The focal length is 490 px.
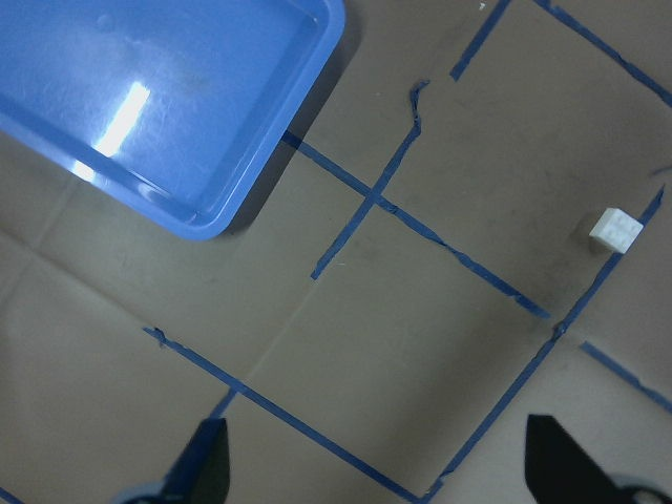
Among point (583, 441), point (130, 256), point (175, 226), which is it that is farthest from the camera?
point (583, 441)

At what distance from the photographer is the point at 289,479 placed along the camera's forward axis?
523mm

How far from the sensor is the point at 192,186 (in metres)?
0.48

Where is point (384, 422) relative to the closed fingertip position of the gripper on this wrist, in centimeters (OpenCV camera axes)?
(3.7, 12.2, 35.5)

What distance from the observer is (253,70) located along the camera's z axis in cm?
46.4

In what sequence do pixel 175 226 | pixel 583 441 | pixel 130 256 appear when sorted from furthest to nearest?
pixel 583 441
pixel 130 256
pixel 175 226

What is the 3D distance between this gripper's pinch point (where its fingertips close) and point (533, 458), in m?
0.05

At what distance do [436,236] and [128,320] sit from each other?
1.059ft

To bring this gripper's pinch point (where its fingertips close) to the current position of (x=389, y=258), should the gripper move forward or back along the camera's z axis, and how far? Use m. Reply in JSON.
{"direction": "forward", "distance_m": 0.330}

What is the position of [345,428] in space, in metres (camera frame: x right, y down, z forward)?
(0.008, 0.187, 0.515)

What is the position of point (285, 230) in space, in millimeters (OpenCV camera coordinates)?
(-53, -21, 485)

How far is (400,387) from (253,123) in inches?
12.05

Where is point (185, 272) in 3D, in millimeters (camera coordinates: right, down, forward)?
(-153, 20, 491)

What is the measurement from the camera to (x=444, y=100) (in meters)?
0.47

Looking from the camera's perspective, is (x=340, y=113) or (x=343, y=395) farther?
(x=343, y=395)

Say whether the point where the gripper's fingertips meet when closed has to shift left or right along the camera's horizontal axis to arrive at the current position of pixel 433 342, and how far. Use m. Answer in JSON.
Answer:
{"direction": "right", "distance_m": 0.086}

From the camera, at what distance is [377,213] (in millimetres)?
484

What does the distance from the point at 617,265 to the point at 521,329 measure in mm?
116

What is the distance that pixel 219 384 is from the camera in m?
0.51

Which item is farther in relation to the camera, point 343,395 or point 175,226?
point 343,395

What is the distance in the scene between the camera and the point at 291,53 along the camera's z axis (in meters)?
0.46

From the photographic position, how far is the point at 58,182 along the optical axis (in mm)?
477

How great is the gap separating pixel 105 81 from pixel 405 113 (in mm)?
288

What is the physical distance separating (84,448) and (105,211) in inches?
10.02

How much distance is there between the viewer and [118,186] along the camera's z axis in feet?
1.47

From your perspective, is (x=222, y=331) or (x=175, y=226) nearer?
(x=175, y=226)

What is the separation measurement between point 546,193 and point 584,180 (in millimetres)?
39
